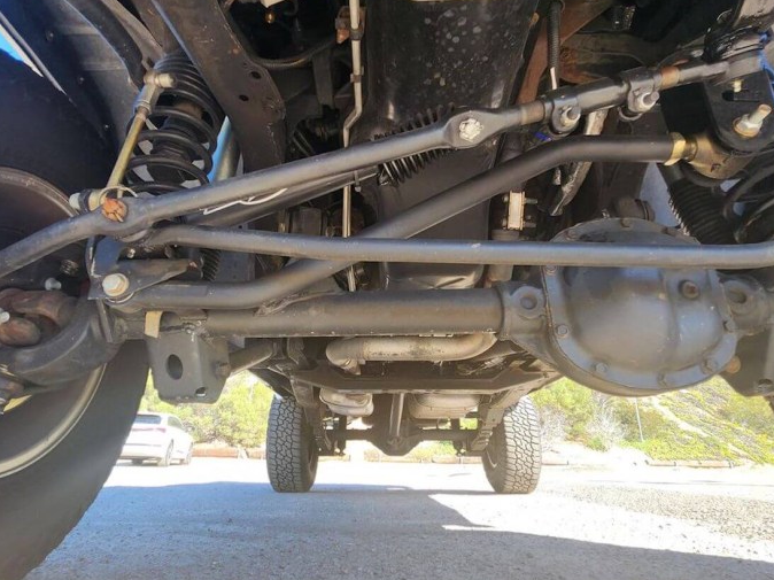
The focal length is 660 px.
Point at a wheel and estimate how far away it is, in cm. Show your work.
Location: (289, 448)
Endpoints: (284, 397), (294, 493)
Apparent span = √((294 − 284)² + (493 − 397)²) = 97 px
Real span ≈ 65.0 cm
Depth = focal length × real span ÷ apparent span = 660 × 65.0 ÷ 97 = 442.3 cm
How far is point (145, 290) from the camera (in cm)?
169.7
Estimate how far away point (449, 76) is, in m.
1.76
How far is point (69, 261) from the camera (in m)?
2.06
